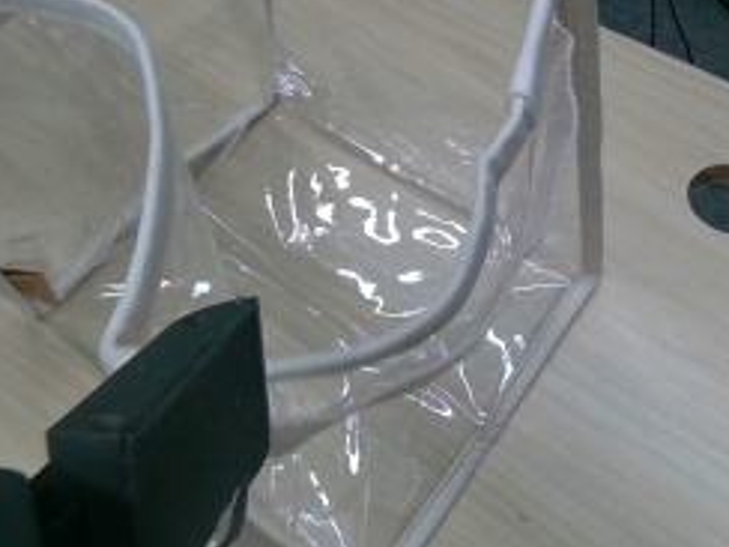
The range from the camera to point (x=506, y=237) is 14.0 inches.
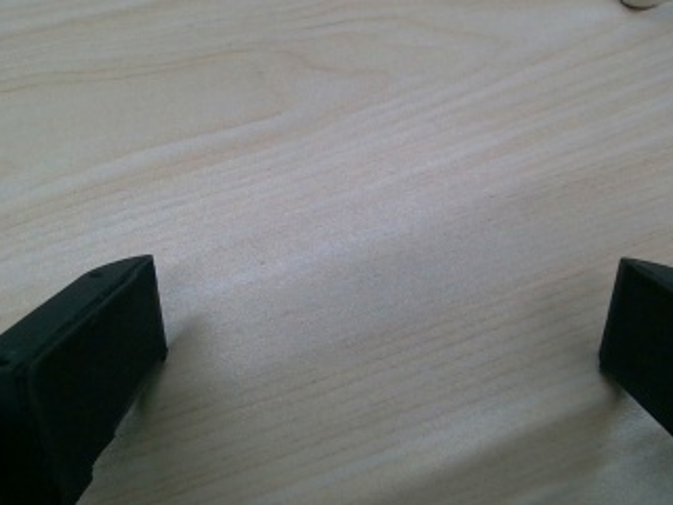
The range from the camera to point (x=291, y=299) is 4.1 inches.
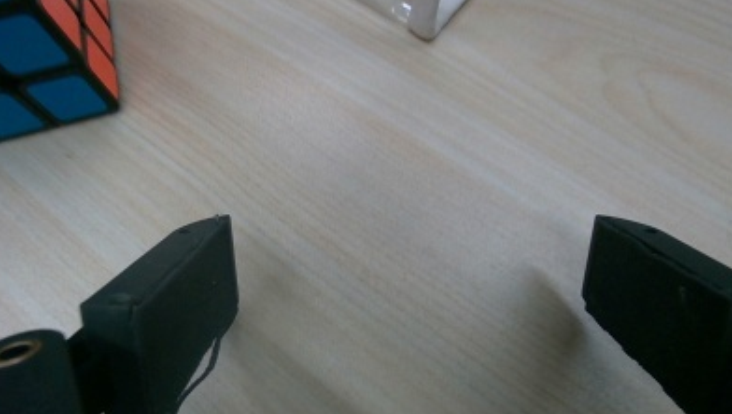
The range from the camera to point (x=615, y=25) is 5.7 inches.
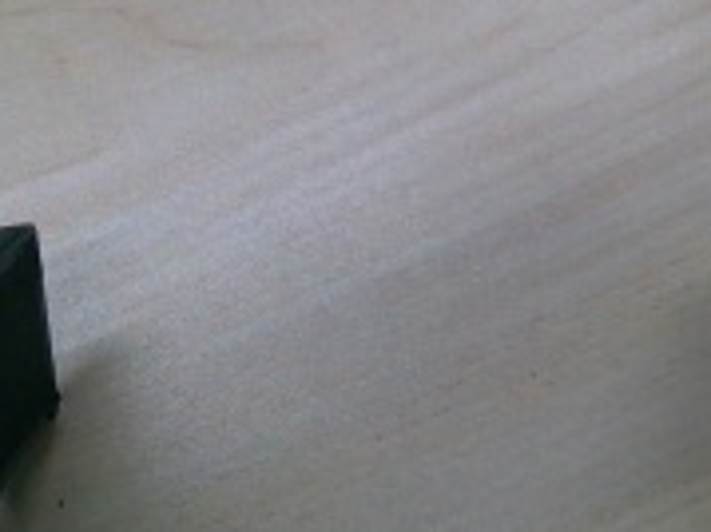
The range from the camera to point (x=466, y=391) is 4.1 inches.
